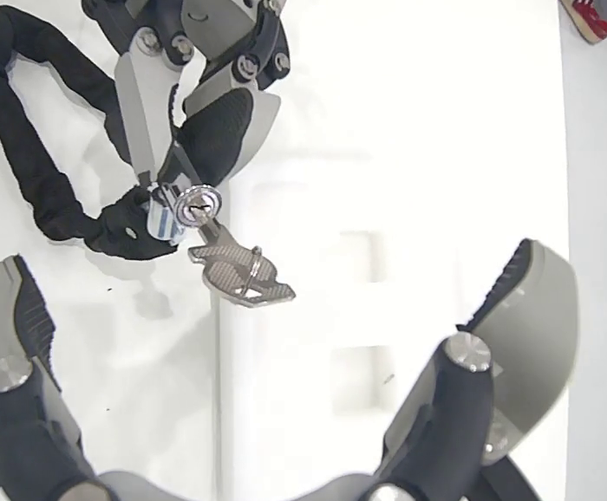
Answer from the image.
Can you measure the key located at column 240, row 273 to pixel column 239, row 462 in mm? Leave out the unit. -> 193
Can you tell how far pixel column 592, row 256 is from the camera in mm? Leave out the unit. -> 1394
How far do you reckon pixel column 592, row 256 is from pixel column 325, row 231 in mm? Leave out the unit. -> 1408
What distance is there between the cylinder located at column 196, row 204 and pixel column 17, row 98 in mm? Leave out the unit. -> 218
